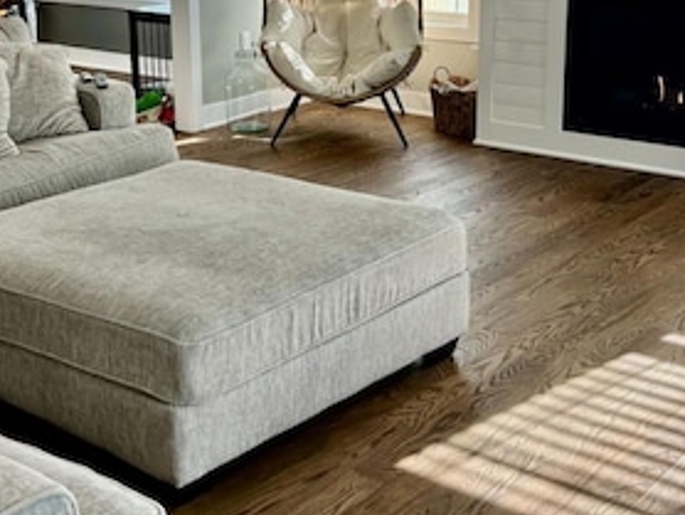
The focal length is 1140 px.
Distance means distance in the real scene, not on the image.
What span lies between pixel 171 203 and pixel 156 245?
14.8 inches

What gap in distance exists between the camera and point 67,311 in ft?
9.06

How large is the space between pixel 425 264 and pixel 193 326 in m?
0.85

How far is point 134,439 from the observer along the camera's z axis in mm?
2727

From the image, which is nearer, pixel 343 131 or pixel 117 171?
pixel 117 171

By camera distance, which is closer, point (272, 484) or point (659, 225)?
point (272, 484)

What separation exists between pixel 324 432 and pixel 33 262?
889 mm

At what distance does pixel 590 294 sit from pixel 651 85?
6.21ft

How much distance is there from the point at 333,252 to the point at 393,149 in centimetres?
313

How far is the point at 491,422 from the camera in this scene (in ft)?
10.4

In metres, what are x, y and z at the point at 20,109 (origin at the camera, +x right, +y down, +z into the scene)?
(-1.26, -0.58, 4.39)

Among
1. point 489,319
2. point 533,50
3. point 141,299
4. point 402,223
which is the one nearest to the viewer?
point 141,299

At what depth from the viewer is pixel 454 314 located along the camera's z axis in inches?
135

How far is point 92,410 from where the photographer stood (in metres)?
2.79

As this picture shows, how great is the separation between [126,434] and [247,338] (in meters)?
0.37

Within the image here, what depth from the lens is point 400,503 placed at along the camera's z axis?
2.79m

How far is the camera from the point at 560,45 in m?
5.71

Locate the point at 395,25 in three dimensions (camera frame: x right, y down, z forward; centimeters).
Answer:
(29, -125, 610)

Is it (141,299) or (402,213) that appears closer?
(141,299)

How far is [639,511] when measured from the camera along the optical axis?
2.77 m

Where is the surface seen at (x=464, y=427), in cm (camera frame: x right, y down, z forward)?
(32, 45, 315)

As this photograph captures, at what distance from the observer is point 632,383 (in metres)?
3.40

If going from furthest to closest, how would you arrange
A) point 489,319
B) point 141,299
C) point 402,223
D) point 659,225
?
point 659,225
point 489,319
point 402,223
point 141,299
